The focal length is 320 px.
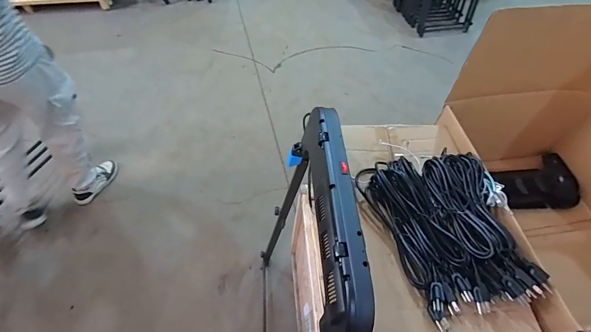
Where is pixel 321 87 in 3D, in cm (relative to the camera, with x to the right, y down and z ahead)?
(18.4, -56.6, 230.4)

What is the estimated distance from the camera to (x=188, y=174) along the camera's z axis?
5.940ft

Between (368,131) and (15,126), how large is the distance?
1378 mm

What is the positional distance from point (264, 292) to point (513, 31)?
128.7 cm

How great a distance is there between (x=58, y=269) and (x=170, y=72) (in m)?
1.42

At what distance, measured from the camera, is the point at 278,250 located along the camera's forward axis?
5.096 ft

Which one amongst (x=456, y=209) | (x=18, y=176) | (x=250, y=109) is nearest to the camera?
(x=456, y=209)

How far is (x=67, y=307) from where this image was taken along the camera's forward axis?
57.40 inches

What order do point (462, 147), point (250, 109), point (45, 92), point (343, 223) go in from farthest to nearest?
point (250, 109) > point (45, 92) > point (462, 147) > point (343, 223)

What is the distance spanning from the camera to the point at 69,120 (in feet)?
4.37

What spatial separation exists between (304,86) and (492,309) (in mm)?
1891

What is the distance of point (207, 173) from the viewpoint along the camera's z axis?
1.80 meters

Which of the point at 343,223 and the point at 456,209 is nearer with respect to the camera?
the point at 343,223

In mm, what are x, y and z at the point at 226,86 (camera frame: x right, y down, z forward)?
(-494, -566, 2284)

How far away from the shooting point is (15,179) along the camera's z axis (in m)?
1.50

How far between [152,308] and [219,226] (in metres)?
0.46

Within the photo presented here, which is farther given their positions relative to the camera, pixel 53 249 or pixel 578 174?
pixel 53 249

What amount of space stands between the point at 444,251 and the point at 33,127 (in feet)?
5.10

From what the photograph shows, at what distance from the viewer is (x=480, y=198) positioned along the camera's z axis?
0.70 meters

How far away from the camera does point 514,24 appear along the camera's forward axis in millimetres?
724

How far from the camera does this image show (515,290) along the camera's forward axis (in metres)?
0.58

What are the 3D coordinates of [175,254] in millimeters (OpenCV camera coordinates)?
(-580, 425, 1571)

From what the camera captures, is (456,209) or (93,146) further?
(93,146)
